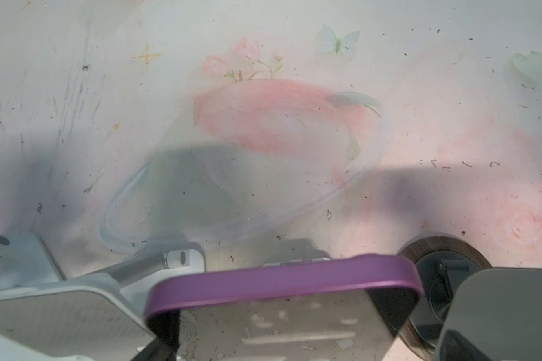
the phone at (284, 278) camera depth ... 0.06 m
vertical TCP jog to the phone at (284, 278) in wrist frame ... up: 0.04 m
